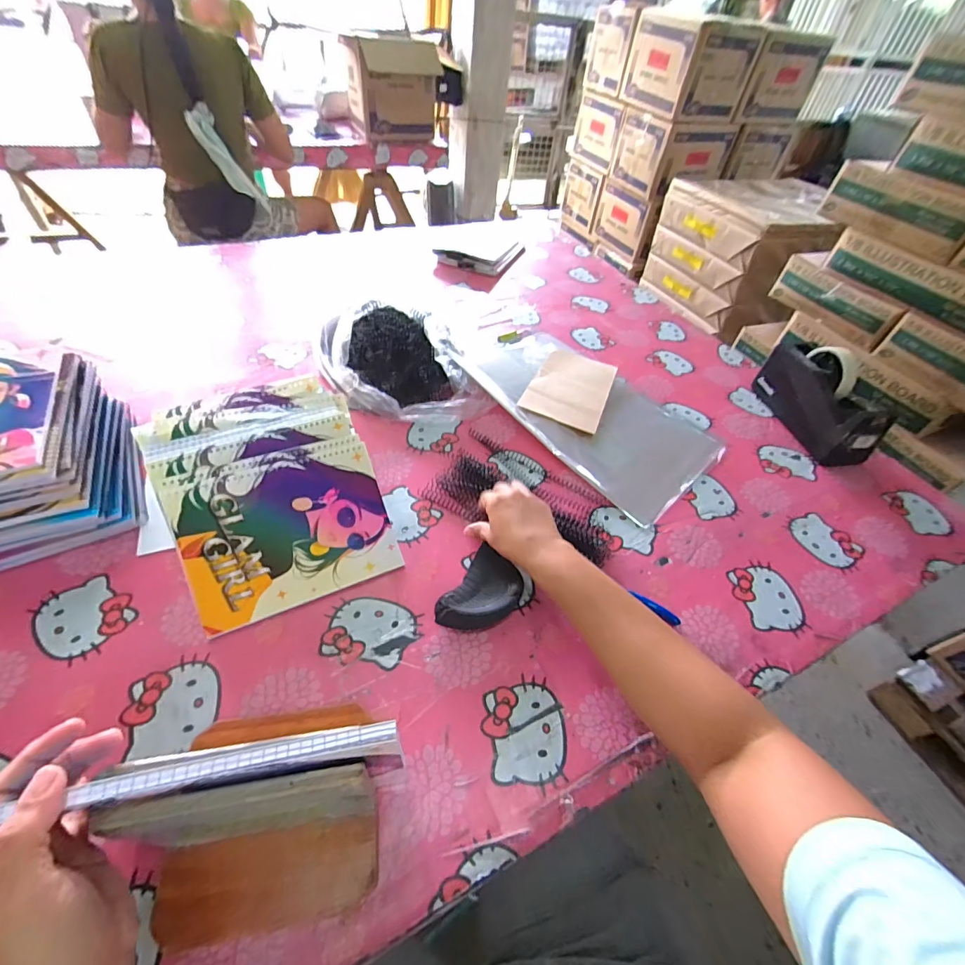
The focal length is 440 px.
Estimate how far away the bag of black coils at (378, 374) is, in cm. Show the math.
Opposite edges: (321, 329), (489, 405)
True size ≈ 29.0 cm
Size in the image = sqrt((489 - 321)^2 + (405 - 329)^2) = 184 px
Distance = focal length * true size / size in the image = 440 * 29.0 / 184 = 69.3 cm
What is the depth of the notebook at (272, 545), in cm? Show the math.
Opposite edges: (180, 560), (377, 485)
True size ≈ 22.0 cm
Size in the image = sqrt((377 - 180)^2 + (560 - 485)^2) = 211 px
Distance = focal length * true size / size in the image = 440 * 22.0 / 211 = 45.9 cm
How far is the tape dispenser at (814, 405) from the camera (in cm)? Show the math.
Opposite edges: (775, 346), (872, 454)
True size ≈ 22.7 cm
Size in the image = sqrt((872 - 775)^2 + (454 - 346)^2) = 145 px
Distance = focal length * true size / size in the image = 440 * 22.7 / 145 = 68.9 cm
